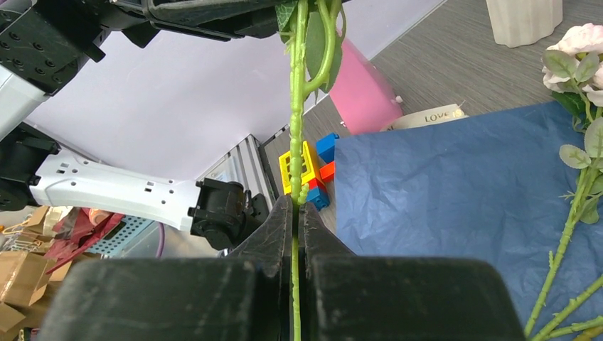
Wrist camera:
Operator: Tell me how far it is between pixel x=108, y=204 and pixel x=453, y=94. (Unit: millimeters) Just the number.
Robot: 520
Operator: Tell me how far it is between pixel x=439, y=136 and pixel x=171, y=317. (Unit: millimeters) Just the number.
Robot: 446
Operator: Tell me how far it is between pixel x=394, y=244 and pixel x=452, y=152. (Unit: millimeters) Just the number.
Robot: 144
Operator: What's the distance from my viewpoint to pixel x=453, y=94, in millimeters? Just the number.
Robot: 470
